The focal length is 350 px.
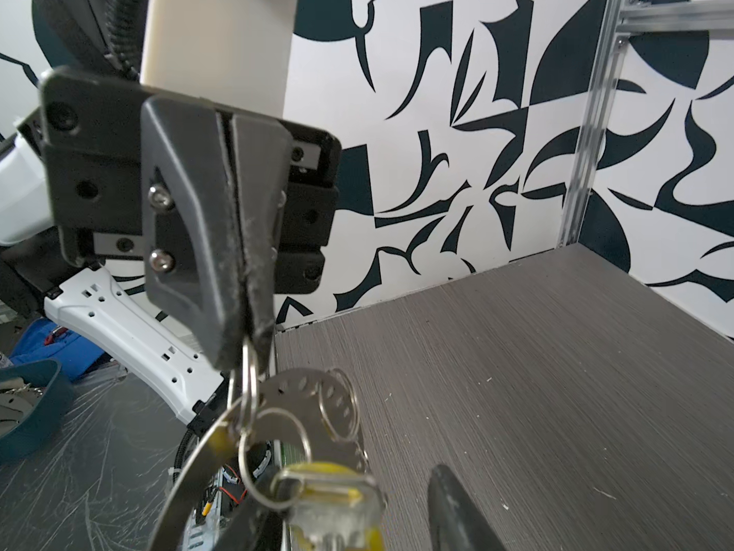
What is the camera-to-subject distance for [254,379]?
0.075 m

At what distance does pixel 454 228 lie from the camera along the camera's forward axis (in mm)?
785

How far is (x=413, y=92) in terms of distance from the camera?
61.6 centimetres

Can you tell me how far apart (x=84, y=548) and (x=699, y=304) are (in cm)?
100.3

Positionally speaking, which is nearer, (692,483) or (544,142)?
(692,483)

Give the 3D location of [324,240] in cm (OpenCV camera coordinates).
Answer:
(-2.0, -1.5, 16.2)

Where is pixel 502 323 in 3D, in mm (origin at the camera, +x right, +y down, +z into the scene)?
(249, 84, 648)

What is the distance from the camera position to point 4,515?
1.538 ft

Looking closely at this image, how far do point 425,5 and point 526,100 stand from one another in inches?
10.33

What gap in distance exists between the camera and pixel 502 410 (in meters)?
0.512

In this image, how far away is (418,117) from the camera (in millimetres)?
639

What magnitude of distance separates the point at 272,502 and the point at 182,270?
79 mm

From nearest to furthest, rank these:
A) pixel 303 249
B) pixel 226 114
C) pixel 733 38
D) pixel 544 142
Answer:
pixel 226 114 < pixel 303 249 < pixel 733 38 < pixel 544 142

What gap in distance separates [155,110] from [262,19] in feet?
0.155

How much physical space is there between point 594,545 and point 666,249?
52.5cm

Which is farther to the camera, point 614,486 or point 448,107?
point 448,107

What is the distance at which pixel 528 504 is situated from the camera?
0.413m

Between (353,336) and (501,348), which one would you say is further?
(353,336)

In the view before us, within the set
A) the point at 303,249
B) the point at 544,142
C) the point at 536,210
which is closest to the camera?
the point at 303,249

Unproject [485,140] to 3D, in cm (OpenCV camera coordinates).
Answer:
(23.3, -25.0, 69.9)

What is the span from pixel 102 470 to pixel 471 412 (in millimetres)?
559

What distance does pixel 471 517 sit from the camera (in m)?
0.072

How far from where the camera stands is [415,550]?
0.390 metres
